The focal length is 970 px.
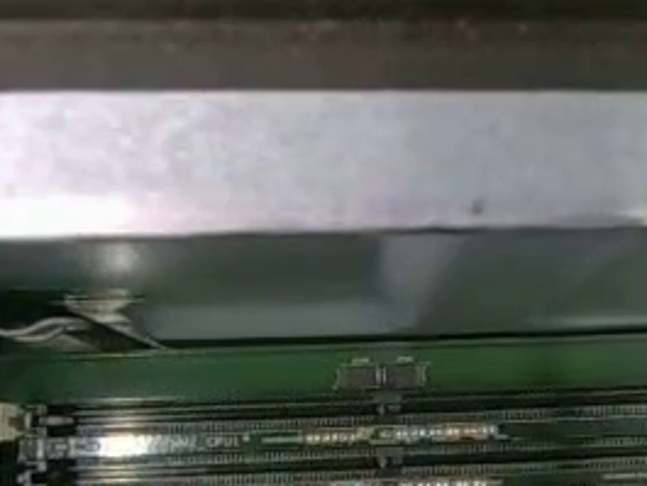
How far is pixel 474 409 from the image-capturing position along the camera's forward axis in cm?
18.9

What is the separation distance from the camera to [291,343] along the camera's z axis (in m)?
0.194

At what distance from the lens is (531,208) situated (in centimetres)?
4.4

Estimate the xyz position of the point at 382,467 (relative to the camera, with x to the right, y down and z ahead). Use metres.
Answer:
(0.012, 0.044, 0.188)

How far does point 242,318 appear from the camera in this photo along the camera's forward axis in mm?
174

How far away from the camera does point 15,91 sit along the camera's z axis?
0.151 ft

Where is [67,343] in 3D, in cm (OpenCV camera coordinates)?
(-4.7, 1.9, 19.1)

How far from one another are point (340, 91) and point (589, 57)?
12 mm

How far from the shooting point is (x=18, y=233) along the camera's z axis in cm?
4.6

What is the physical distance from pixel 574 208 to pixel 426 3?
1.2cm

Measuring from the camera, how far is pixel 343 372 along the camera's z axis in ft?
0.631

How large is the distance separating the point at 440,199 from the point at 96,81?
1.6 centimetres

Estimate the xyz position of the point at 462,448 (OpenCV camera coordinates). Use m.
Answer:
(0.027, 0.040, 0.188)

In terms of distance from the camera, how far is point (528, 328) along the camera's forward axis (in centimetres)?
18.6

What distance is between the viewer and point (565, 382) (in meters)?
0.189
